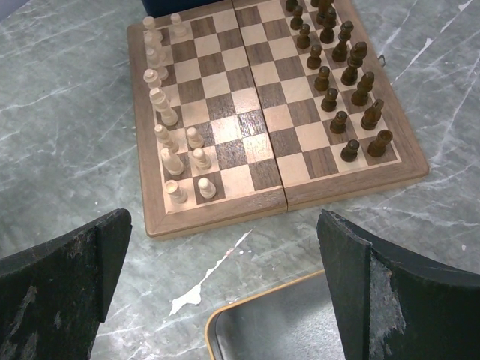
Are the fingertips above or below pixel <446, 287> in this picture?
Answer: The fingertips appear above pixel <446, 287> in the picture.
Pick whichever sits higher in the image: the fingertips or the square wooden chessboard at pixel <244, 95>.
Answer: In the image, the square wooden chessboard at pixel <244, 95> appears higher than the fingertips.
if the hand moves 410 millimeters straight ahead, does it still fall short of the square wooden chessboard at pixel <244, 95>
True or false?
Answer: false
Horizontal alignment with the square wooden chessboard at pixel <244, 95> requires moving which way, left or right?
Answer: Right, judging by the image.
